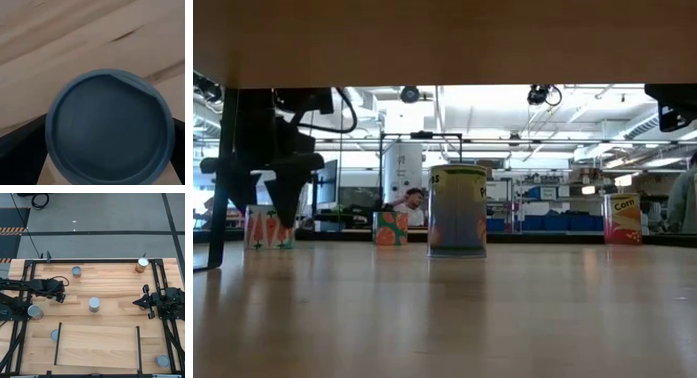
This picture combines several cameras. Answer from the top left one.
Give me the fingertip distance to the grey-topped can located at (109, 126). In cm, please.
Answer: 1.9 cm away.
